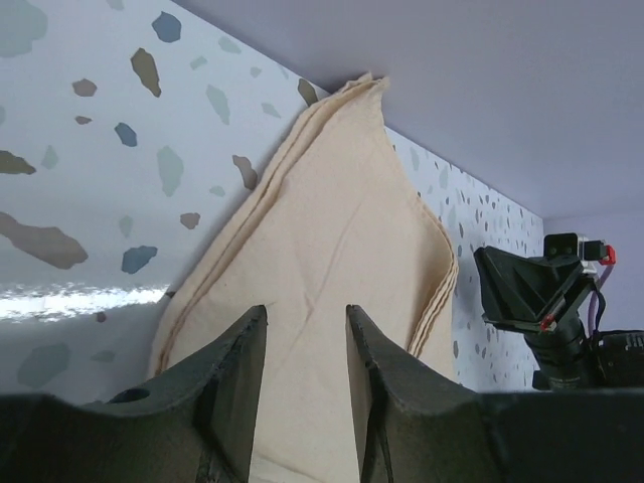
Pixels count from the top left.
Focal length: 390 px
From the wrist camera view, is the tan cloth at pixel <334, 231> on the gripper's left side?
no
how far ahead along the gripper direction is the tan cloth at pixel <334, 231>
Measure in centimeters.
Something like 9.2 cm.
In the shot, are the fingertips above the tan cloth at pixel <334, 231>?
No.
